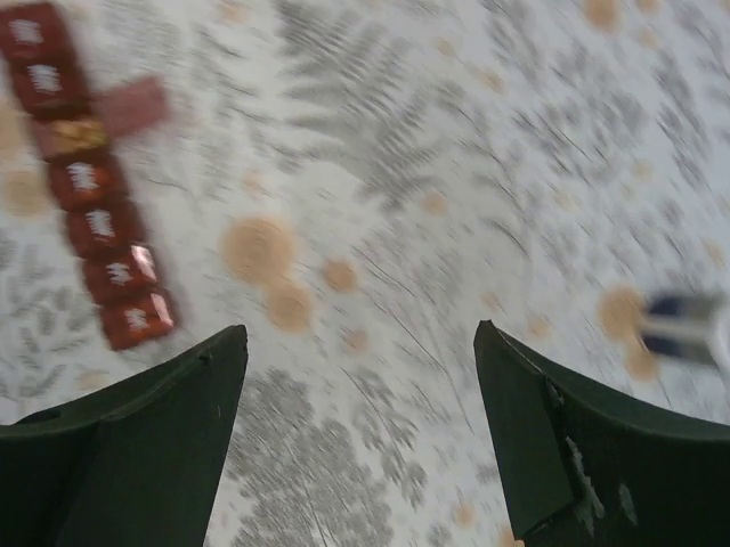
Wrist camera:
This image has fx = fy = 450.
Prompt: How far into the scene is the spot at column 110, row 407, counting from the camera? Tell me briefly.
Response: Approximately 8.1 cm.

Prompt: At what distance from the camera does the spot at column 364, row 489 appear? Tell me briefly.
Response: The depth is 30.0 cm.

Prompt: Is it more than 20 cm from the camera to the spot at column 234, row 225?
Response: Yes

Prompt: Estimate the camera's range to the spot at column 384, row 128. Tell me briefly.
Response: 30.0 cm from the camera.

